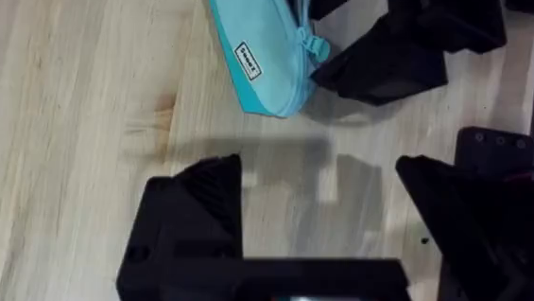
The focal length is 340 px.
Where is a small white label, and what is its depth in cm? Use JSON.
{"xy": [249, 64], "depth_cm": 30.9}
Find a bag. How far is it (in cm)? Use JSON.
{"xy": [275, 52], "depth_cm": 27.9}
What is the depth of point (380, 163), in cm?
34.6
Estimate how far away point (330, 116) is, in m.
0.35
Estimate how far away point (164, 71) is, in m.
0.35
